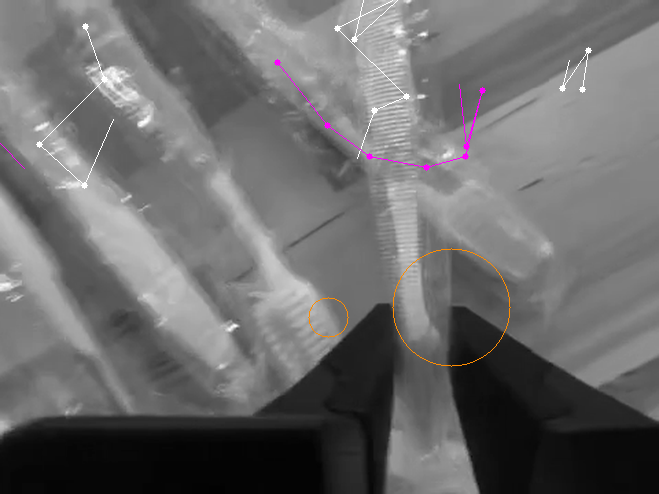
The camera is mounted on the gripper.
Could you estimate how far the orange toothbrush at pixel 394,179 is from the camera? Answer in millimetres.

around 109 mm

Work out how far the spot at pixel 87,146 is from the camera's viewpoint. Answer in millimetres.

around 123 mm

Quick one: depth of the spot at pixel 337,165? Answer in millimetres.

around 121 mm

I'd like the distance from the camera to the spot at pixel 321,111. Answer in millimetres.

around 117 mm

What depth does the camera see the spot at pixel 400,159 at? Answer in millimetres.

around 108 mm

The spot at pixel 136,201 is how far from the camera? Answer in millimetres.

around 124 mm

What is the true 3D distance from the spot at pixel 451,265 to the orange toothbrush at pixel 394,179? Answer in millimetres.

around 29 mm

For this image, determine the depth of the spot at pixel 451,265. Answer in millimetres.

around 118 mm

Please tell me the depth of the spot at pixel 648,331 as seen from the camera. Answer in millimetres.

around 120 mm

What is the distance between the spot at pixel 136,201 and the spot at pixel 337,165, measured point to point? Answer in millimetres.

around 54 mm

